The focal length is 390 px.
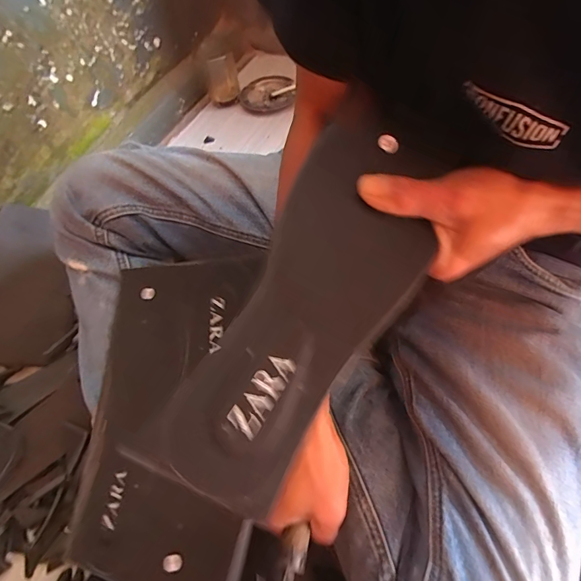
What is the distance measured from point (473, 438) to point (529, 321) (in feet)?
0.38

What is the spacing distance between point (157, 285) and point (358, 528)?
27.3cm

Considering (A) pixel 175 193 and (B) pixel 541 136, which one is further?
(A) pixel 175 193

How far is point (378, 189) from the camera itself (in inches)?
9.29

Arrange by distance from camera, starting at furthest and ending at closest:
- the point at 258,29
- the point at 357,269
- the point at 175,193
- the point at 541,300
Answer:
the point at 258,29
the point at 175,193
the point at 541,300
the point at 357,269

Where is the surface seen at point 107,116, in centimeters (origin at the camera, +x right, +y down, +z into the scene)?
(-32.1, -30.8, 71.4)

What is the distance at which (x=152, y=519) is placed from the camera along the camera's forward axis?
0.31m

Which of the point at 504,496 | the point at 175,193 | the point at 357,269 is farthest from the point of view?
the point at 175,193

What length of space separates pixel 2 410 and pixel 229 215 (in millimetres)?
344

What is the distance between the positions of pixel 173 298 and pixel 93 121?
49.1 centimetres

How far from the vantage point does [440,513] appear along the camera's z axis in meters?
0.27

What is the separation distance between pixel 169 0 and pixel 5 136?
15.76 inches

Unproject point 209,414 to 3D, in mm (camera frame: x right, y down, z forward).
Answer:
(-42, 66, 212)

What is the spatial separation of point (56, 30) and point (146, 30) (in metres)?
0.18

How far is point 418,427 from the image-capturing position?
31.9cm

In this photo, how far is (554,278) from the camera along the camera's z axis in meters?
0.34

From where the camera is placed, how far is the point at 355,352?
221 mm

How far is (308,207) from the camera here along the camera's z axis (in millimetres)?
249

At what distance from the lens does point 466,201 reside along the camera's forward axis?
0.22 metres

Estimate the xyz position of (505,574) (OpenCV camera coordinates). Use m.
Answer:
(0.136, 0.179, 0.238)

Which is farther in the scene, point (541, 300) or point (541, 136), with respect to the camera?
point (541, 300)

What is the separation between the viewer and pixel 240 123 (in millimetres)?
770

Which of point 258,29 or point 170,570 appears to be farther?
point 258,29
